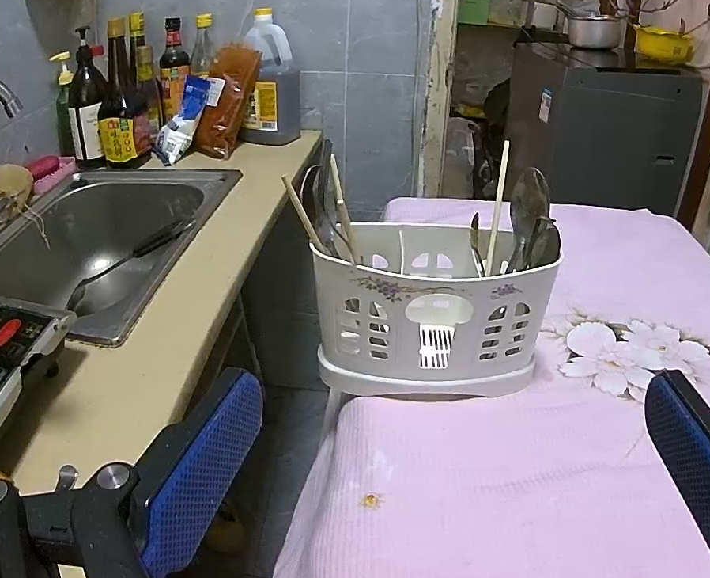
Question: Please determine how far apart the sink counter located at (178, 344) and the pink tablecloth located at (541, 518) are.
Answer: Approximately 34.6 centimetres.

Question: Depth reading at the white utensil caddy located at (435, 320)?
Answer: Approximately 35.0 centimetres.

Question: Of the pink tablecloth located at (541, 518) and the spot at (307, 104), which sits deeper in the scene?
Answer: The spot at (307, 104).

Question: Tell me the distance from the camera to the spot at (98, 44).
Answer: Approximately 78.0 centimetres.

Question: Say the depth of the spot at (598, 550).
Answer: Approximately 26.4 centimetres.

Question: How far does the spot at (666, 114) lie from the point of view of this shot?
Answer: Approximately 117.1 centimetres.

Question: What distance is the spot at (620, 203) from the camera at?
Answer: Approximately 136.1 centimetres.

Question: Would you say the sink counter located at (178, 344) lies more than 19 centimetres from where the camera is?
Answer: Yes.

